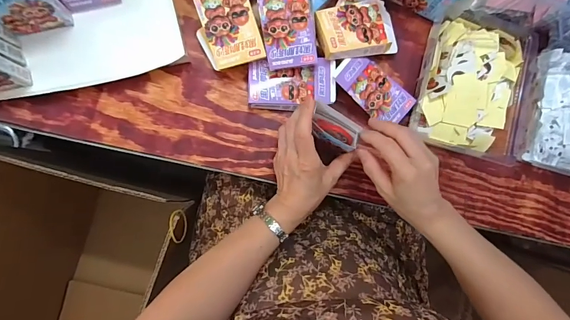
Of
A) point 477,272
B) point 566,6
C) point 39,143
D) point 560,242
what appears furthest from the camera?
point 39,143

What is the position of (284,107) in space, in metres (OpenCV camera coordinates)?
(0.001, -0.074, 0.488)

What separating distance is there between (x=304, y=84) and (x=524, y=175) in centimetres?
39.3

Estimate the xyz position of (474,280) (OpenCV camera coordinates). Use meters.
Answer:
(0.216, 0.138, 0.369)

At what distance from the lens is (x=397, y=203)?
389 mm

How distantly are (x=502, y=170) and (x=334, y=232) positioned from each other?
294 millimetres

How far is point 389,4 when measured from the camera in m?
0.517

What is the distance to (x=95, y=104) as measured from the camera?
490 mm

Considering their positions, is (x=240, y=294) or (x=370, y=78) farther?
(x=370, y=78)

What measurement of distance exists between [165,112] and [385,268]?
0.375 m

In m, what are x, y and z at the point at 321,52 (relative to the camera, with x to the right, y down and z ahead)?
(0.052, -0.150, 0.473)

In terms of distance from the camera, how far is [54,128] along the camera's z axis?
0.487m

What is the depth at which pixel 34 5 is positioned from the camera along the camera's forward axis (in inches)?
17.03

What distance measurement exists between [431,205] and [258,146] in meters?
0.248

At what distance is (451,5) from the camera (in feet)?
1.559

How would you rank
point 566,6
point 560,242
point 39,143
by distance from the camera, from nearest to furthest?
point 566,6 < point 560,242 < point 39,143

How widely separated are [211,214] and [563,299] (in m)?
0.650

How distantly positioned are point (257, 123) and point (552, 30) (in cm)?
48.7

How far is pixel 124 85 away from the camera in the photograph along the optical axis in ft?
1.612

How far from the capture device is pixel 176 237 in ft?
1.535

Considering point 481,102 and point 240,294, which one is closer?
point 240,294

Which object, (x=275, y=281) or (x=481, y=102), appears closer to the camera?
(x=275, y=281)

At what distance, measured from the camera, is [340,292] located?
1.279ft
